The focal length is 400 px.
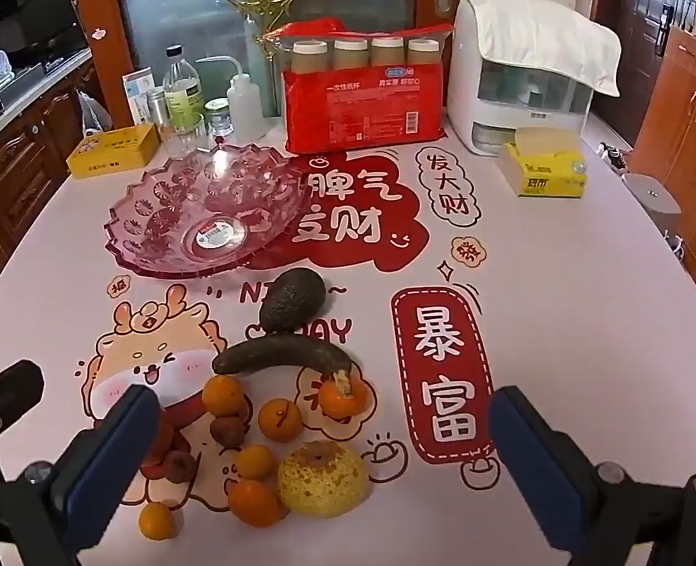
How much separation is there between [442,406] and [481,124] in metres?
0.48

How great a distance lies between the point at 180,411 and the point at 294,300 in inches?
6.46

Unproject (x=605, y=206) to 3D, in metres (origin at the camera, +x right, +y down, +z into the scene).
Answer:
(0.466, -0.133, 0.586)

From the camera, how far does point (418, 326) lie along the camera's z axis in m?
0.43

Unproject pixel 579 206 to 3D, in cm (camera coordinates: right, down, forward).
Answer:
(40.2, -12.8, 58.1)

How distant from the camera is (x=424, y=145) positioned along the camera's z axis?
2.255 feet

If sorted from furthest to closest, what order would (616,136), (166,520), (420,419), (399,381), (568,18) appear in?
(616,136) → (568,18) → (399,381) → (420,419) → (166,520)

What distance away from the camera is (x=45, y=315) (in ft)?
1.38

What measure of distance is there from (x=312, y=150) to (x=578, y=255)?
0.47 metres

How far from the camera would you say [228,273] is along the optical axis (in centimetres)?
47.6

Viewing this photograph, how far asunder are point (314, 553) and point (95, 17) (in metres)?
0.95

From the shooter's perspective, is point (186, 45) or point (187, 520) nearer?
point (187, 520)

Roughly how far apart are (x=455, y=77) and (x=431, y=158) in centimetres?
16.1

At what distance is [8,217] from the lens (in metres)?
1.08

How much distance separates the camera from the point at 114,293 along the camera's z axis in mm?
450

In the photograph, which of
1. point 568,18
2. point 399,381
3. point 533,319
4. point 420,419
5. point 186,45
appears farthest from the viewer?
point 186,45

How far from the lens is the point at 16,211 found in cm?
113.4

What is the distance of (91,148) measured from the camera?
63.0 centimetres

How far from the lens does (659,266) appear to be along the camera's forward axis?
19.47 inches

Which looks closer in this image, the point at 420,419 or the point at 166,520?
the point at 166,520

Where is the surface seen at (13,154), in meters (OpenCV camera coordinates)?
(-1.332, -0.513, 1.077)

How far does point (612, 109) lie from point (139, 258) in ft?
11.23

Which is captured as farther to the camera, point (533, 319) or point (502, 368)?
point (533, 319)
